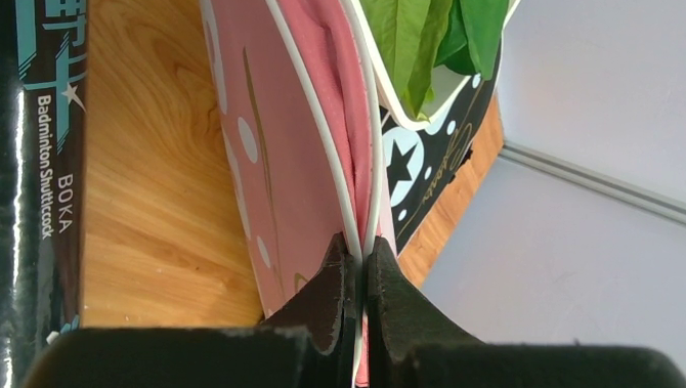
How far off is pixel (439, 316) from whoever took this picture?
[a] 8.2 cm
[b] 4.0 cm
a
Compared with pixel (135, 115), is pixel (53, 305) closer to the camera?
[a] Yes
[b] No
a
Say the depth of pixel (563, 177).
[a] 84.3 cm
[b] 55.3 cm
a
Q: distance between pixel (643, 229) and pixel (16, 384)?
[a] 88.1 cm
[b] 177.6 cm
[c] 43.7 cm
a
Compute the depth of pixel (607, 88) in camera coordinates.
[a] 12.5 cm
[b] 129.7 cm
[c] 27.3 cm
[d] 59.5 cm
d
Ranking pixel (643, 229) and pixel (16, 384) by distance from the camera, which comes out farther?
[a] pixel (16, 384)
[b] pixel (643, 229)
b
